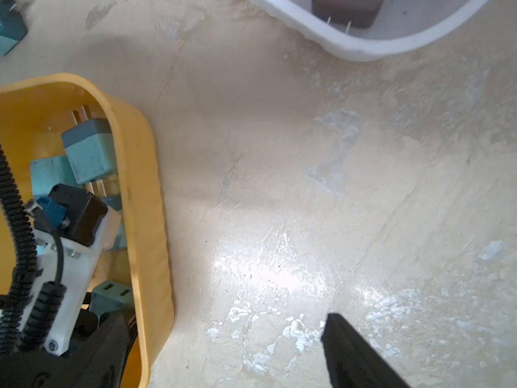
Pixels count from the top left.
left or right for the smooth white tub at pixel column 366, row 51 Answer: right
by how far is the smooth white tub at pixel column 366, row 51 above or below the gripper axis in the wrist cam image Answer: 8.1 cm up
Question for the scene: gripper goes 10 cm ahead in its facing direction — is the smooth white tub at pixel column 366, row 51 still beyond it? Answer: no
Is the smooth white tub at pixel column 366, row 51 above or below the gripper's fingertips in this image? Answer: above
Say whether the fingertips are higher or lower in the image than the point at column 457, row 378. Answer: higher
